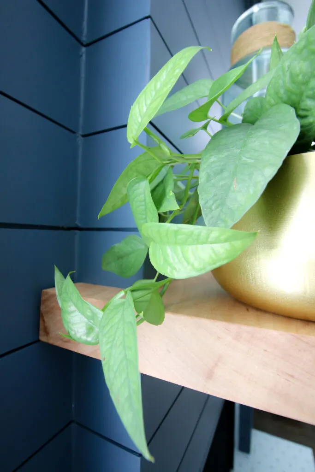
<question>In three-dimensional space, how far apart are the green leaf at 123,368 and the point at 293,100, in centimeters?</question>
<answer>About 22.7 centimeters, straight-line.</answer>
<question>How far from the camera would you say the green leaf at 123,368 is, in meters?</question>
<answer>About 0.183 meters from the camera.</answer>
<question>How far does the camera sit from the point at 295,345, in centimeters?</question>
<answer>Around 24.4 centimeters.</answer>
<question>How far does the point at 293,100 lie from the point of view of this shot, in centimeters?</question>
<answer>22.5 centimeters from the camera.</answer>
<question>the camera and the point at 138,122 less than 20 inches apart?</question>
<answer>yes</answer>
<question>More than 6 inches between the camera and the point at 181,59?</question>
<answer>yes</answer>
